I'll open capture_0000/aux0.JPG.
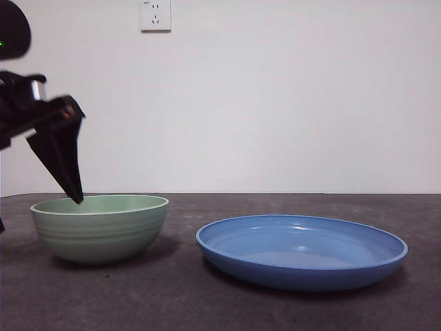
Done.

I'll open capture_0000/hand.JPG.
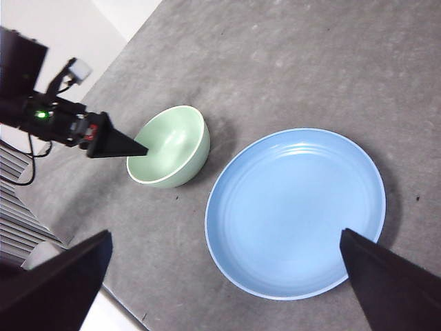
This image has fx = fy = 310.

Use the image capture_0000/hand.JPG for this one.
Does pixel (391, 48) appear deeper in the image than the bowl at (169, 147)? nope
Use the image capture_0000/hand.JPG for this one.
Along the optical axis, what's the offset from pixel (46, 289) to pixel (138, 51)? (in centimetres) approx. 69.8 cm
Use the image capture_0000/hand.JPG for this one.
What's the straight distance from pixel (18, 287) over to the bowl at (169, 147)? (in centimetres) approx. 44.9 cm
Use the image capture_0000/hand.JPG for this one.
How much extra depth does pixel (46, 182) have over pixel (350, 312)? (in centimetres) approx. 37.5 cm
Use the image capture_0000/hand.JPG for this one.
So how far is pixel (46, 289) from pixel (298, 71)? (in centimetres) approx. 45.2 cm
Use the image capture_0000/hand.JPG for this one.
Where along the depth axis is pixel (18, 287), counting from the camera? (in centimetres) approx. 8.0 cm
